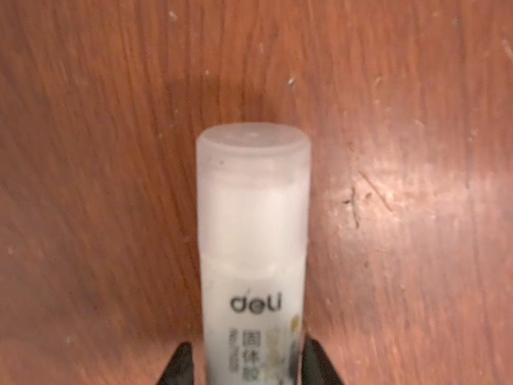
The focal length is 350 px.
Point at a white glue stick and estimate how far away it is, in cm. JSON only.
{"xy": [253, 158], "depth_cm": 7.2}
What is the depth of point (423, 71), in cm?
9.1
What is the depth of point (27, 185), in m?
0.096
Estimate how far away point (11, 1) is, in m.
0.084
